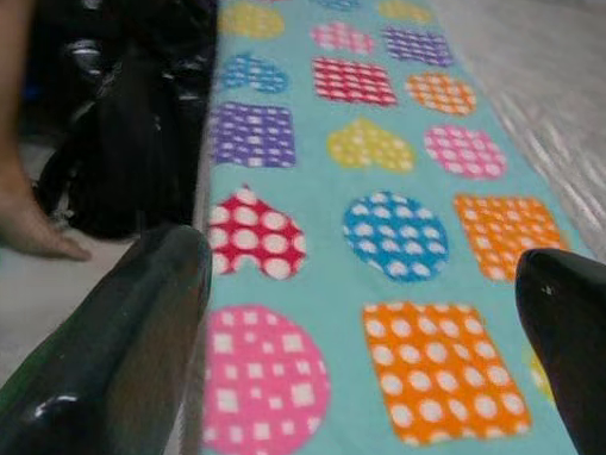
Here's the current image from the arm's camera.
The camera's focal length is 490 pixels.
Between the blanket at (404, 242) and the spot at (426, 163), the one lying at greater depth is the spot at (426, 163).
The camera sees the spot at (299, 29) at a depth of 35.8 inches.
Of the spot at (479, 298) and the spot at (541, 110), the shallower in depth is the spot at (479, 298).
Looking at the spot at (349, 184) and the spot at (24, 335), what sits nearer the lens is the spot at (349, 184).
Straight-line distance, the blanket at (404, 242) to the spot at (299, 29): 21.1 inches.
Measured point to point, the spot at (349, 184) and the spot at (541, 110) are 18.5 inches apart.
